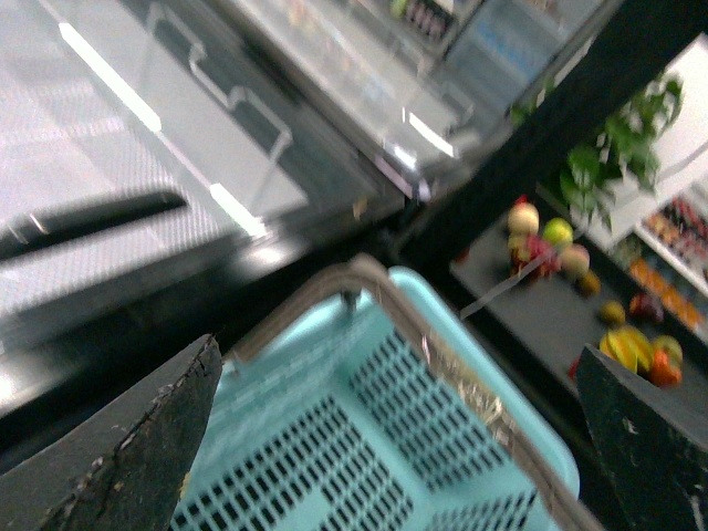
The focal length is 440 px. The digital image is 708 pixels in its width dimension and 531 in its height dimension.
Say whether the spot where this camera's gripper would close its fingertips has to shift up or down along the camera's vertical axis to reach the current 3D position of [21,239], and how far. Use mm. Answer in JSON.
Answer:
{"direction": "up", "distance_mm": 41}

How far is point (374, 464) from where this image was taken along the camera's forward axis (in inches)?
21.44

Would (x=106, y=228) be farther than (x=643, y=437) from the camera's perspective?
Yes

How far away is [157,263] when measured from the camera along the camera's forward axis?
1.248ft

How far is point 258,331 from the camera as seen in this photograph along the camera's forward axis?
30.4cm

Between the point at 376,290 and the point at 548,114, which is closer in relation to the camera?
the point at 376,290

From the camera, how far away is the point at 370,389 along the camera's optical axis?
1.844 feet

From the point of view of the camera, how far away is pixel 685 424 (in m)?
0.07

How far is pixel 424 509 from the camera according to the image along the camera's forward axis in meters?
0.54

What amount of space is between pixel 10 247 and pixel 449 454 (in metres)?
0.47

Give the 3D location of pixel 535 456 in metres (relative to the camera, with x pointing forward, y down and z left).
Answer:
(0.233, 0.098, -0.097)

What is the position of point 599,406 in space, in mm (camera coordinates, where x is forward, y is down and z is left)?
(91, 28, -51)

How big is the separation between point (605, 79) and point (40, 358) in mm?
629

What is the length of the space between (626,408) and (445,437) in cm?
47.0

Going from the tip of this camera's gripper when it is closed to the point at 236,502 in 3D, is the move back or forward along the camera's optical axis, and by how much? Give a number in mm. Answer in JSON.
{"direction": "forward", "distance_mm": 334}

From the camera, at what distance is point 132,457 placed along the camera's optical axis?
68 mm

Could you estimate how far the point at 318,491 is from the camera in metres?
0.49

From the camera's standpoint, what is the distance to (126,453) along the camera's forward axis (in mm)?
66

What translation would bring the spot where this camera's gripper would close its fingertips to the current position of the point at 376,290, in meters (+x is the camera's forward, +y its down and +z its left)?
(0.173, -0.007, -0.004)

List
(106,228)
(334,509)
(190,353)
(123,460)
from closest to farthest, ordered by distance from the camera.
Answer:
1. (123,460)
2. (190,353)
3. (106,228)
4. (334,509)

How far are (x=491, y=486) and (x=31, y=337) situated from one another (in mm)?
458

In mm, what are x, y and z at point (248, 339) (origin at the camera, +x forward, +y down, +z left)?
(306, 47, 73)

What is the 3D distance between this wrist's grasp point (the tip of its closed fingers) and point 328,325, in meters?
0.30

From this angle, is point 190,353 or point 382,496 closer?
point 190,353

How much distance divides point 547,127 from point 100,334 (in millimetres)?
558

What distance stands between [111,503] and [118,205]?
0.36 meters

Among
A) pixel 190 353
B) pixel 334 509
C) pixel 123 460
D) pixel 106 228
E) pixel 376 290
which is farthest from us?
pixel 334 509
